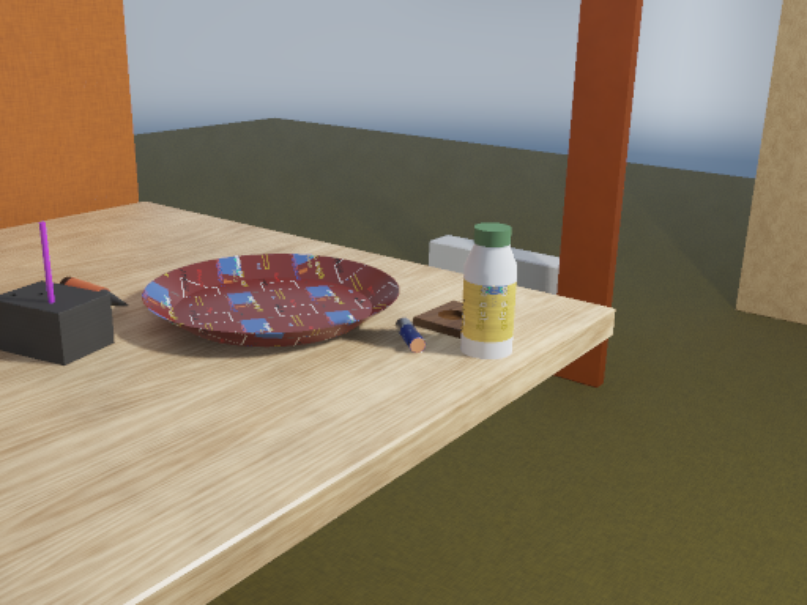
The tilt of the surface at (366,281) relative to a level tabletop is 37°.
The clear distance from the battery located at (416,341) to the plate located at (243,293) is 0.014 m.
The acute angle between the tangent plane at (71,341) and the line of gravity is 0°.
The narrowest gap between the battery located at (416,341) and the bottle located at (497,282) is 0.030 m.
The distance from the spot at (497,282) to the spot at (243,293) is 0.274 m.
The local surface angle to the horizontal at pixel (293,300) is 0°.
